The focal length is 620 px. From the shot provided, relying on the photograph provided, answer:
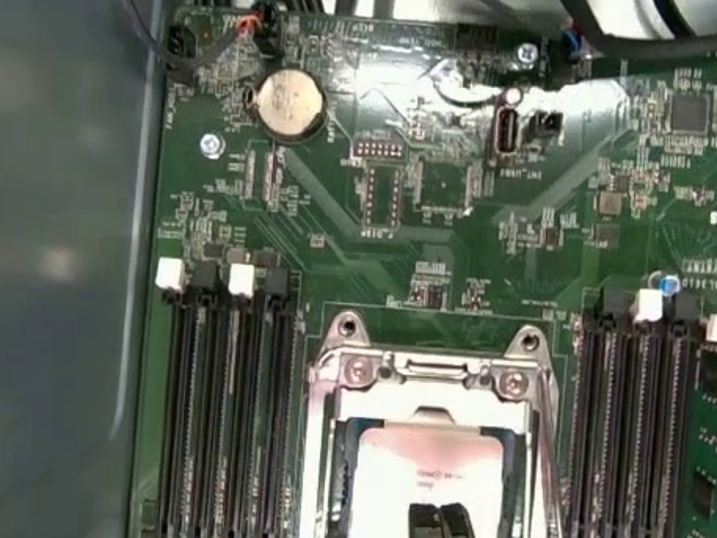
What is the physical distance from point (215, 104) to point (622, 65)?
0.13 meters

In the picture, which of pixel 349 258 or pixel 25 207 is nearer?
pixel 25 207

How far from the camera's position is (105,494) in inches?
7.33

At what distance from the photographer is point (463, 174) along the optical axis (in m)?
0.19

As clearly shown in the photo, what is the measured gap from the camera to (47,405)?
0.499 ft

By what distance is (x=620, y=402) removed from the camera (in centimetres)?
18.1

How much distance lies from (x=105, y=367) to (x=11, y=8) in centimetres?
9.5

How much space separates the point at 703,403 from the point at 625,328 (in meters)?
0.03

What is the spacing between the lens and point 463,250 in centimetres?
18.9

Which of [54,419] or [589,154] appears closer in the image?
[54,419]

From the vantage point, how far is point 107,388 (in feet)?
0.60

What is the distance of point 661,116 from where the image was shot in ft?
0.61

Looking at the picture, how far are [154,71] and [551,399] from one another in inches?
6.12

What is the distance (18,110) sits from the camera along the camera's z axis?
0.435 ft

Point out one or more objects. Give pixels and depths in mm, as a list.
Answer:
- cpu cover (429, 378): 183 mm

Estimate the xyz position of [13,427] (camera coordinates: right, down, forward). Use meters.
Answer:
(-0.075, 0.035, 0.140)

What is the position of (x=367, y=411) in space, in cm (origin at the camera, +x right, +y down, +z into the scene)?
(0.3, 4.2, 18.3)
